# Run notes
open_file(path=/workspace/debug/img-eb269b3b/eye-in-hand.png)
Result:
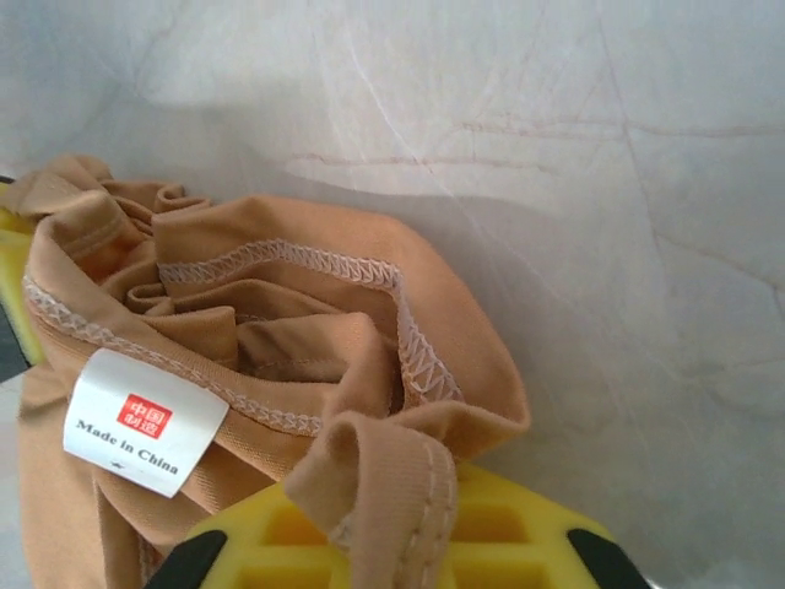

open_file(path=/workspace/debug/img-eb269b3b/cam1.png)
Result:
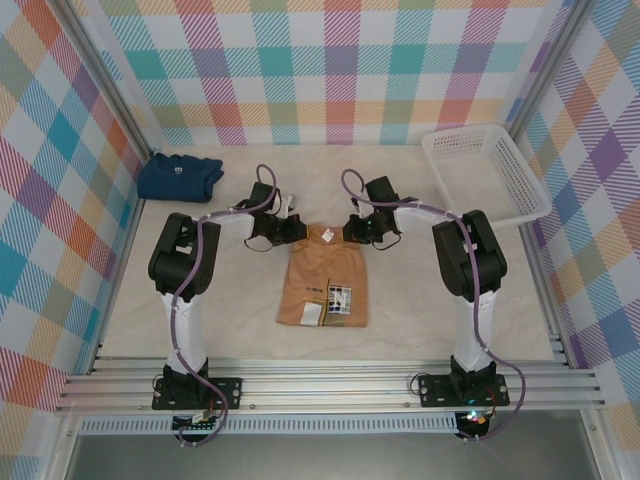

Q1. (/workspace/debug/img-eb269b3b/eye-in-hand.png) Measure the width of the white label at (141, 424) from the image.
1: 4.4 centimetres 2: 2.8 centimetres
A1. 2

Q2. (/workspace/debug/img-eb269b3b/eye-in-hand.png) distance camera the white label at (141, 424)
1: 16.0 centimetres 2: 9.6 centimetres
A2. 2

